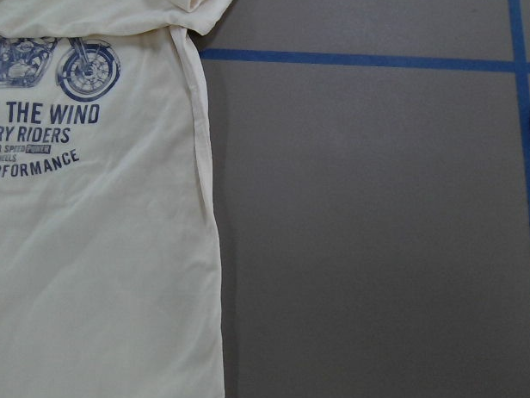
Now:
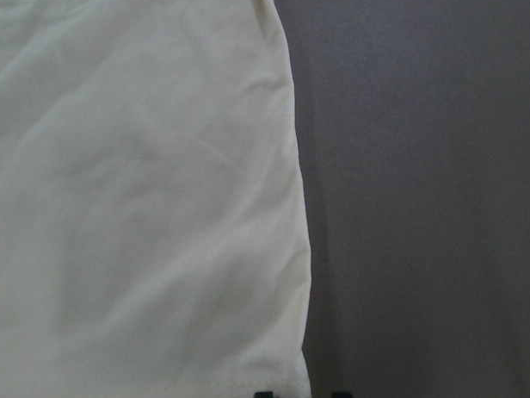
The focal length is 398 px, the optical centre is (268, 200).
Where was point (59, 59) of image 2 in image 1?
[59, 239]
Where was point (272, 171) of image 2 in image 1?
[203, 334]
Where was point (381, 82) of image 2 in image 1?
[287, 262]
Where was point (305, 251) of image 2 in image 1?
[220, 395]
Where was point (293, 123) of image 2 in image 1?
[221, 296]
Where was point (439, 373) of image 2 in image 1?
out of view
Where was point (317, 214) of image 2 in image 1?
[232, 365]
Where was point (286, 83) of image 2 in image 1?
[216, 268]
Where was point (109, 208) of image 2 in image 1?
[92, 357]
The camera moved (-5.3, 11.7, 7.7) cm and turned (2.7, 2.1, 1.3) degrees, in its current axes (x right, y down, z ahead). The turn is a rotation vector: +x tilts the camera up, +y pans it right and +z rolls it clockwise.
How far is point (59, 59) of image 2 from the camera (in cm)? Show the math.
Same point in image 1: (59, 239)
Lens distortion: small
Corrected for the turn = (59, 239) rotated by (-2.7, -2.1, -1.3) degrees = (40, 264)
Disparity in y = 264 − 59 = 205 px
Pixels from centre = 264 − 200 = 64 px
Depth = (focal length × move down − pixels from centre × move ahead) ÷ disparity = (398 × 11.7 − 64 × 7.7) ÷ 205 = (4656.6 − 492.8) ÷ 205 = 4163.8 ÷ 205 = 20.3 cm
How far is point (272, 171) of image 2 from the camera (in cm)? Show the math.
Same point in image 1: (203, 334)
Lens distortion: small
Corrected for the turn = (203, 334) rotated by (-2.7, -2.1, -1.3) degrees = (190, 358)
Disparity in y = 358 − 171 = 187 px
Pixels from centre = 358 − 200 = 158 px
Depth = (focal length × move down − pixels from centre × move ahead) ÷ disparity = (398 × 11.7 − 158 × 7.7) ÷ 187 = (4656.6 − 1216.6) ÷ 187 = 3440 ÷ 187 = 18.4 cm
